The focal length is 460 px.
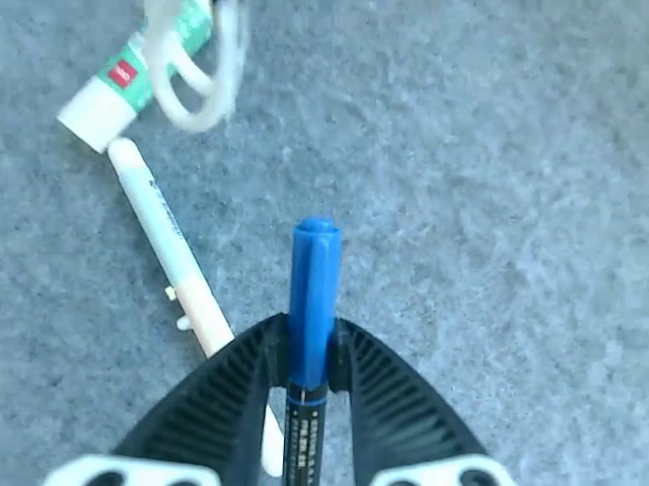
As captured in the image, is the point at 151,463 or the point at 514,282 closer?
the point at 151,463

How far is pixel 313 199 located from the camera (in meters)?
0.194

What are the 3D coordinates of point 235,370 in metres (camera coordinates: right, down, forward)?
(-0.023, 0.029, 0.105)

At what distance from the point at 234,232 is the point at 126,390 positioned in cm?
7.3

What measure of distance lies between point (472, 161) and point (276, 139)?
0.284 ft

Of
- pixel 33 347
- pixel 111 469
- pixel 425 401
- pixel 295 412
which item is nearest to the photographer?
pixel 111 469

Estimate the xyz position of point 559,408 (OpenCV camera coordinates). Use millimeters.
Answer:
(91, 68, 188)

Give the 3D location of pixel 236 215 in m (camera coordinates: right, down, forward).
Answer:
(-0.042, -0.012, 0.190)

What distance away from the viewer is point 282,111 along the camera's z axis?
19.9 cm

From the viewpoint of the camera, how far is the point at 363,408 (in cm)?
9.4

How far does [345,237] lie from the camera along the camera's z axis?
193mm

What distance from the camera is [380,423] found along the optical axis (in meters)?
0.089

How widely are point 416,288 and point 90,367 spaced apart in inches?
5.19

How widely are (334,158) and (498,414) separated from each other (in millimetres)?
126

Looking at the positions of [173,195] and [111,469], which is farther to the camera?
[173,195]

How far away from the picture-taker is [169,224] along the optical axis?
7.03 inches

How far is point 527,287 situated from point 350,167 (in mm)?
91

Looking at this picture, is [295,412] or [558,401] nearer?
[295,412]

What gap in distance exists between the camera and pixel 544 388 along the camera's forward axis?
0.621 feet

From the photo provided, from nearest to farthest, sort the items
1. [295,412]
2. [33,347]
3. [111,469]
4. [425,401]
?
[111,469]
[425,401]
[295,412]
[33,347]

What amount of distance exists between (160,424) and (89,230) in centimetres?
12.5

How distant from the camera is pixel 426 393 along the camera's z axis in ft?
0.320

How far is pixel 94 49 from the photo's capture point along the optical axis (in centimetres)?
19.6
